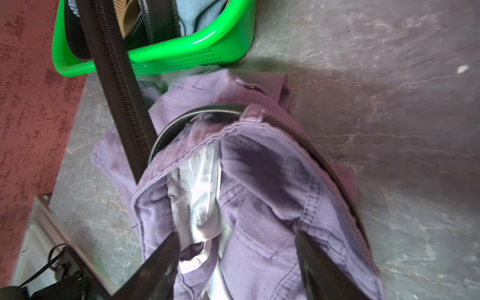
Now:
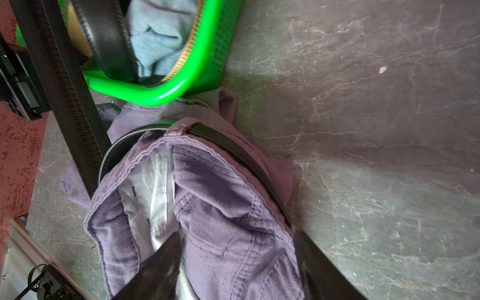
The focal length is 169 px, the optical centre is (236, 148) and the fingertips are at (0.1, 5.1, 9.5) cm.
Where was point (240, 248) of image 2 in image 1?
[291, 255]
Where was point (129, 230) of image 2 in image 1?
[171, 214]
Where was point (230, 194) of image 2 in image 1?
[282, 193]
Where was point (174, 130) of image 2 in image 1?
[252, 115]
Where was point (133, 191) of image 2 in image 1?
[178, 174]
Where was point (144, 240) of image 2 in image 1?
[184, 227]
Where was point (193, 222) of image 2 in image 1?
[242, 217]
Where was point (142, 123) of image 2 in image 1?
[191, 103]
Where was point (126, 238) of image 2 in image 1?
[167, 223]
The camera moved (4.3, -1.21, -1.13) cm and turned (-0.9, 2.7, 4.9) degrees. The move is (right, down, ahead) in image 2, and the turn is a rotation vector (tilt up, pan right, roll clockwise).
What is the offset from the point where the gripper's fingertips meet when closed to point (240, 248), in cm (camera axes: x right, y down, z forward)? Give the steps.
Match in image 1: (291, 255)
Lens distortion: small
Corrected for the turn = (291, 255) rotated by (0.9, -2.7, -4.9) degrees = (290, 245)
Shift in x = 290 - 240 = 50 px
Pixels from centre = 290 - 236 = 54 px
Depth = (focal length × move right - pixels from centre × move ahead) / shift = (169 × 4.3 - 54 × (-1.13)) / 50 = (726.7 - (-61.02)) / 50 = 787.72 / 50 = 15.8 cm
Right of the camera ≈ 0.3 cm
Down from the camera ≈ 8.8 cm
From the fingertips = (right, down, depth) - fingertips = (0.3, 8.8, 15.8) - (0.1, 5.1, 9.5) = (0.2, 3.7, 6.3) cm
Is that point where the fingertips would close? no
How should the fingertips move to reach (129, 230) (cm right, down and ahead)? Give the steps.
Match in image 1: (171, 214)
Lens distortion: small
Corrected for the turn = (171, 214) rotated by (0.9, -2.7, -4.9) degrees = (168, 218)
Shift in x = 168 - 129 = 39 px
Pixels from centre = 168 - 236 = -68 px
Depth = (focal length × move right - pixels from centre × move ahead) / shift = (169 × 4.3 - (-68) × (-1.13)) / 39 = (726.7 - 76.84) / 39 = 649.86 / 39 = 16.7 cm
Right of the camera ≈ -10.7 cm
Down from the camera ≈ 7.6 cm
From the fingertips = (right, down, depth) - fingertips = (-10.7, 7.6, 16.7) - (0.1, 5.1, 9.5) = (-10.8, 2.5, 7.2) cm
Is that point where the fingertips would close? no
